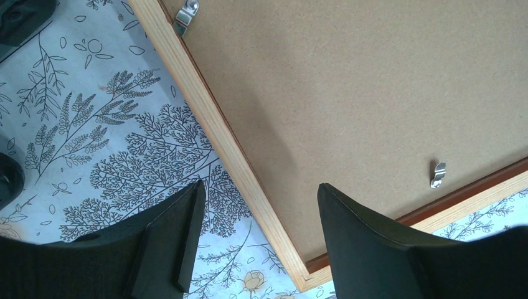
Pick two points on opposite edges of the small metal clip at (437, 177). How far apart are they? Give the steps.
Real size ≈ 1.9 cm
Endpoints: (434, 188), (442, 163)
Size in pixels = √((442 − 434)² + (188 − 163)²) = 26 px
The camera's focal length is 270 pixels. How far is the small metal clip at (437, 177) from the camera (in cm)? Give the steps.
Depth = focal length × real size ÷ size in pixels = 270 × 1.9 ÷ 26 = 19.7 cm
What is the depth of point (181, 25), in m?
0.153
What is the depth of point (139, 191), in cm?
18.8
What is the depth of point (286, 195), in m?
0.190
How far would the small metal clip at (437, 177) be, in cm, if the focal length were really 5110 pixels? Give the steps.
Depth = focal length × real size ÷ size in pixels = 5110 × 1.9 ÷ 26 = 373.4 cm
